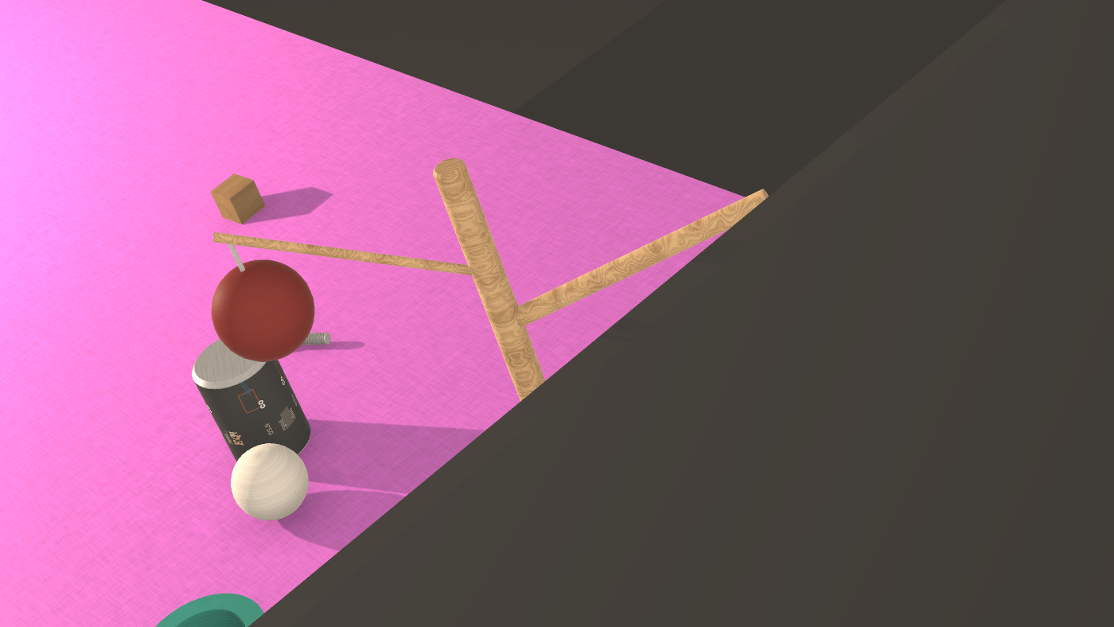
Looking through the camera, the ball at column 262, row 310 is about 3.8 feet away.
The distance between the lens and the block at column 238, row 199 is 6.5 feet.
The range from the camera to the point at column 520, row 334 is 3.9 feet.
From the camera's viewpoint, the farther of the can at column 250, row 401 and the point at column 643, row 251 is the can at column 250, row 401.
